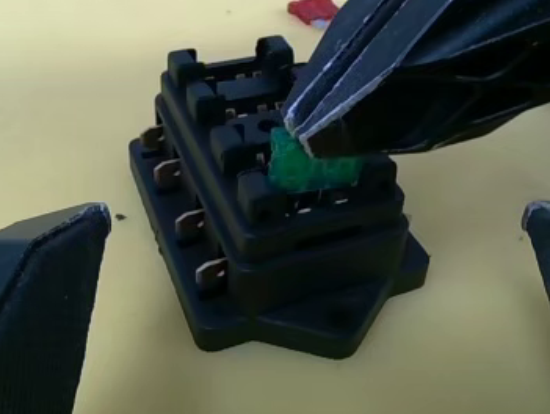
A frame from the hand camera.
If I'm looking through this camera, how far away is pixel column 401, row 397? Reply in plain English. Roughly 4.6 inches from the viewpoint.
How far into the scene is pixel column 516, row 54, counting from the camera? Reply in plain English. That's 3.2 inches.
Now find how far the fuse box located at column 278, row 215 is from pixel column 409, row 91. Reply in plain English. About 1.5 inches.
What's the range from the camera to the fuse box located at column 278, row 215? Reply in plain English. I'd estimate 4.4 inches.
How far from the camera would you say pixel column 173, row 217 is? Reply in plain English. Around 5.4 inches.
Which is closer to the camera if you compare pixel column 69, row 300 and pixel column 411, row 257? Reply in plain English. The closer one is pixel column 69, row 300.
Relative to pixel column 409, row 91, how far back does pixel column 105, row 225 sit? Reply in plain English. Roughly 0.8 inches.
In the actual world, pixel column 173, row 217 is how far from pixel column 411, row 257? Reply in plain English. Approximately 2.1 inches.
